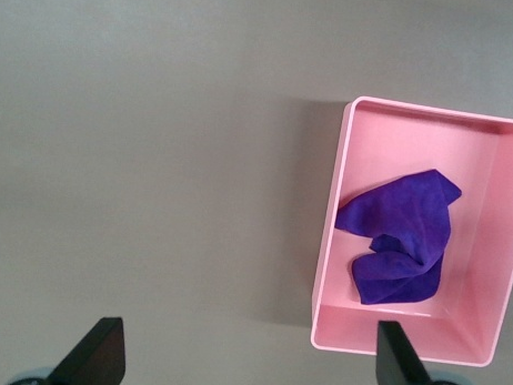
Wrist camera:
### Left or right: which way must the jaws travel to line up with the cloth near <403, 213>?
right

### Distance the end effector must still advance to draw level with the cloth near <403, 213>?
16.1 in

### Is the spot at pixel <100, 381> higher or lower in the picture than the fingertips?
lower

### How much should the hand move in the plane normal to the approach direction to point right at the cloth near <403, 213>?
6.9 in to the right and 1.6 in down

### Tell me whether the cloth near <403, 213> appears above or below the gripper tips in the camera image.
above

